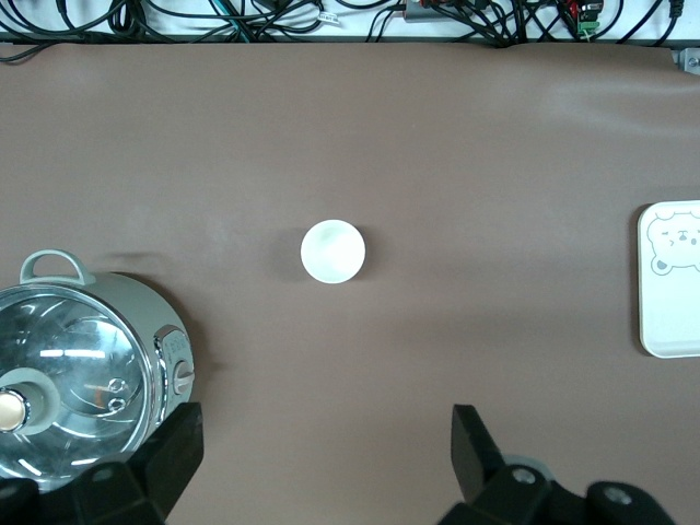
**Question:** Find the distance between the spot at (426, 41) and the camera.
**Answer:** Roughly 59.3 centimetres from the viewpoint.

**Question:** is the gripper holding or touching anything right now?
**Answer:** nothing, the jaws look empty

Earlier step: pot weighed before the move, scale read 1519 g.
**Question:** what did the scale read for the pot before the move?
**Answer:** The scale read 1519 g for the pot.

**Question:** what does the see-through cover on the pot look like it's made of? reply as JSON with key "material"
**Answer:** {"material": "glass"}

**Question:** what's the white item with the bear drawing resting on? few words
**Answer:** the brownish-grey table surface

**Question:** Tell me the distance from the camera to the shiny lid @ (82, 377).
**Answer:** The depth is 52.1 centimetres.

